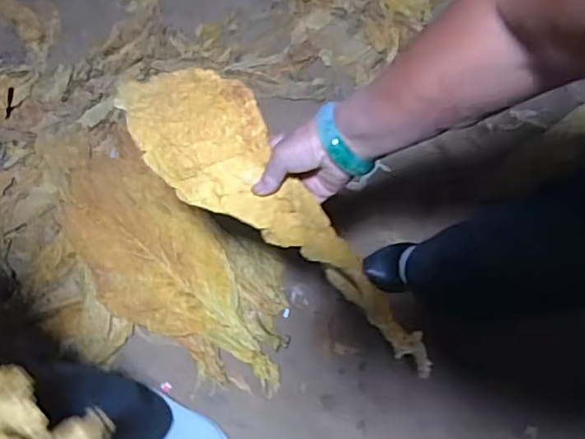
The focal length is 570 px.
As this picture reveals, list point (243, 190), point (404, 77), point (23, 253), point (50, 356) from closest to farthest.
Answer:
point (404, 77)
point (243, 190)
point (50, 356)
point (23, 253)

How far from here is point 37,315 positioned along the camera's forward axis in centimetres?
100.5

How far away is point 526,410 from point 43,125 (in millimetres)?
1067

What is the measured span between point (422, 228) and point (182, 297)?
46.2 centimetres

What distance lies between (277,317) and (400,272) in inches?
9.30

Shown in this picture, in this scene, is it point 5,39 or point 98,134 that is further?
point 5,39

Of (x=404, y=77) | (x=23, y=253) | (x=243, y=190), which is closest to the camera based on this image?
(x=404, y=77)

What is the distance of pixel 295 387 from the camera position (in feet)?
3.291

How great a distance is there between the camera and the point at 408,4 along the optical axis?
1305 mm

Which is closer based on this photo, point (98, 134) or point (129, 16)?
point (98, 134)

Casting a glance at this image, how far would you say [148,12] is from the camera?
1300mm

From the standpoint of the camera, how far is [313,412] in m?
0.996

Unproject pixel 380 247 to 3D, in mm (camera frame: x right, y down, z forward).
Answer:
(165, 52, 1083)

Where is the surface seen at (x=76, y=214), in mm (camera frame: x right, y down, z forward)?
(-414, -9, 1069)

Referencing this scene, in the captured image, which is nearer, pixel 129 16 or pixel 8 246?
pixel 8 246

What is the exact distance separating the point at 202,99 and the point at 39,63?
79.3 cm

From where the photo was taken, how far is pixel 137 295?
102.2 cm

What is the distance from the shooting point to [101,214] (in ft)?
3.519

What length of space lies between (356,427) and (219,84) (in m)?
0.652

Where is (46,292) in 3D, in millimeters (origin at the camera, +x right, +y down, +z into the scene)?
(-455, 135, 1030)

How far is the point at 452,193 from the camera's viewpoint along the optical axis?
113.9 centimetres

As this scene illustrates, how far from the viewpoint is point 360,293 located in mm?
631

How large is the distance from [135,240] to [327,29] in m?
0.636
